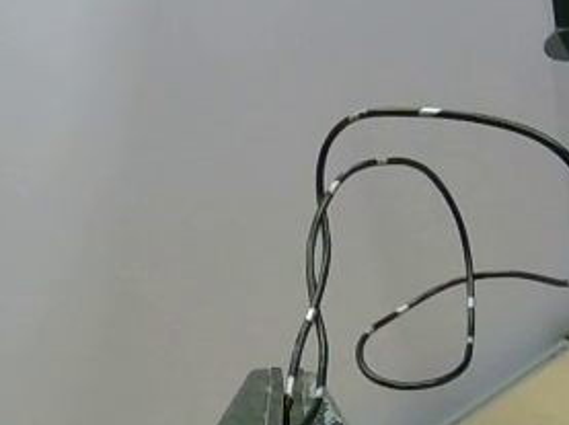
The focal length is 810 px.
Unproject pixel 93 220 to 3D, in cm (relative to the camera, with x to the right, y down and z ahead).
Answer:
(-16.2, 0.8, 69.1)

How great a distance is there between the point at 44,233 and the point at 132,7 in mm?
198

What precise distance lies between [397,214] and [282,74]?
198mm

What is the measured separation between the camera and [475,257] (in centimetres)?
91.2

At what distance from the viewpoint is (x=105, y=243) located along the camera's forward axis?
2.300ft

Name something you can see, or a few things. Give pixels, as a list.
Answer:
- black cable (465, 228)

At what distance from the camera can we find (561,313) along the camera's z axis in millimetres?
999

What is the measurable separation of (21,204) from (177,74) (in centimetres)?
17.0

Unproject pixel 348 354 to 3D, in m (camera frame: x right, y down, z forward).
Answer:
(0.067, 0.151, 0.849)

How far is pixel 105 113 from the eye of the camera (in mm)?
681

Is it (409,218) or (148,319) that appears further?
(409,218)

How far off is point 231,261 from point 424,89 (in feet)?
0.875

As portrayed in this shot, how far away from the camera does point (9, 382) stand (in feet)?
2.231

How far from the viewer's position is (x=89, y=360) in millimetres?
711

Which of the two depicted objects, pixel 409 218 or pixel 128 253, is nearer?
pixel 128 253

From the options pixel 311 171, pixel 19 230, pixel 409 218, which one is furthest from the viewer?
pixel 409 218

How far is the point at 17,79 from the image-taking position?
0.642 metres

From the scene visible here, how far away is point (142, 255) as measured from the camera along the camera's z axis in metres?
0.719
